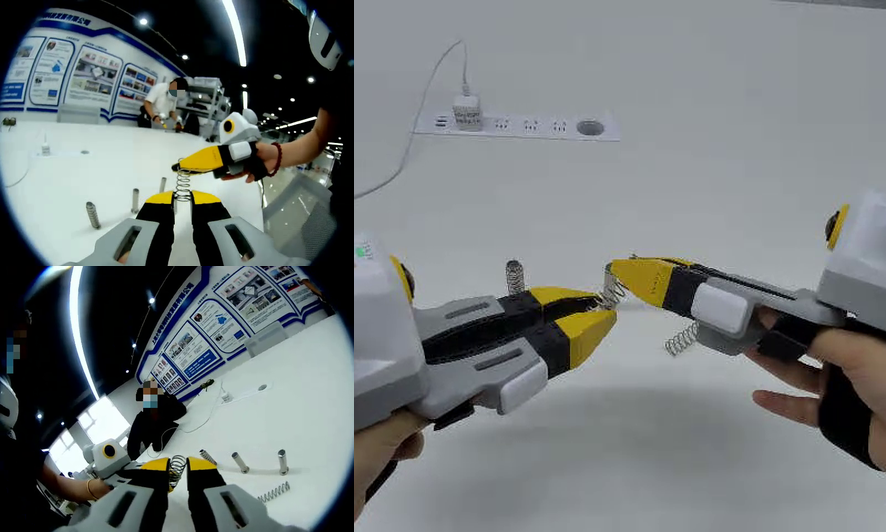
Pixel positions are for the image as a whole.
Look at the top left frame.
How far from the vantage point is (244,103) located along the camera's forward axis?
471.8 cm

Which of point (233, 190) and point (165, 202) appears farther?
point (233, 190)

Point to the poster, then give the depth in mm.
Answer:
(89,72), 1323 mm

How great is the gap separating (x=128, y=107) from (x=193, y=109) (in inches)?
55.75

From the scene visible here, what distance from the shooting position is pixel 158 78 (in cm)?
273.7

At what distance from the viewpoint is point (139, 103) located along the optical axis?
251.1cm

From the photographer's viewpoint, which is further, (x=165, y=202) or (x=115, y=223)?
(x=115, y=223)

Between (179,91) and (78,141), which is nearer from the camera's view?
(78,141)

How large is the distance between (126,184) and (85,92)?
6.660 ft

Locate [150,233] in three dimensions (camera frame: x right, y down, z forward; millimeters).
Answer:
(-15, 52, 45)

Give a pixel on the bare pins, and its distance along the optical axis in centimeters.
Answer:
[135, 201], 17.8 centimeters

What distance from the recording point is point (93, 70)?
137.6cm

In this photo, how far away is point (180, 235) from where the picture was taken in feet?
0.505

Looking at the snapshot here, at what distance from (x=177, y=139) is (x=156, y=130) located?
0.457 m

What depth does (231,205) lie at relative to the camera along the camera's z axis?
266 mm

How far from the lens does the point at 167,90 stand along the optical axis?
1.500 metres

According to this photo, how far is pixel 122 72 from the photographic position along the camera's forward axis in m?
1.892

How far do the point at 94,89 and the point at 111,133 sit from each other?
5.014 ft

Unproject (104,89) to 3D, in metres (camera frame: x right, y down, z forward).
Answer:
(-1.362, -0.845, 1.708)
